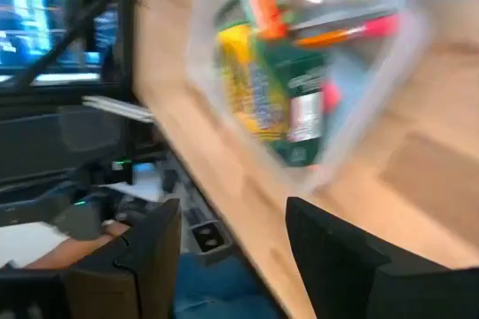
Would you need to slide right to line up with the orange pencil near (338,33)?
Yes
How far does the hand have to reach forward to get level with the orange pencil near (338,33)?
Roughly 11.7 cm
